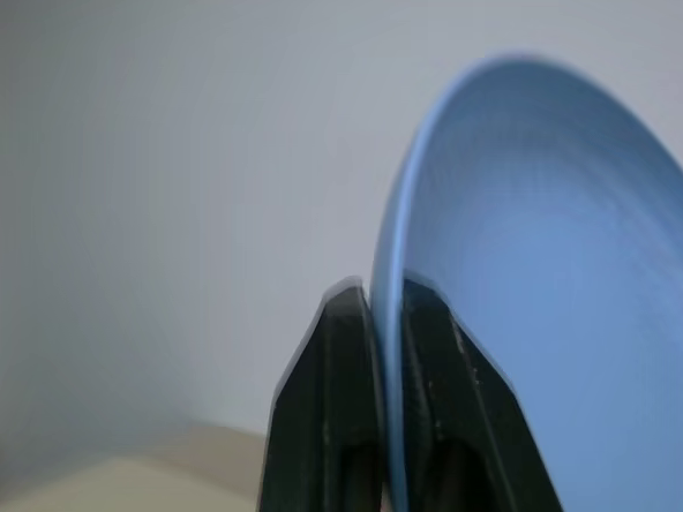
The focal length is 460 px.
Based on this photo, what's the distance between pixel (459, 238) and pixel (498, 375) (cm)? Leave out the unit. 6.7
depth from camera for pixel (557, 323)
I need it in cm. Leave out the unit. 15.1
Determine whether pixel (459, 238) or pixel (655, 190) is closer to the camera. pixel (459, 238)
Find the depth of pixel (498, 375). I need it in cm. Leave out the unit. 6.7
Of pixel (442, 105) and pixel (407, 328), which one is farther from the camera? pixel (442, 105)
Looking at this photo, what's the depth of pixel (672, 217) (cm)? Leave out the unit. 18.4
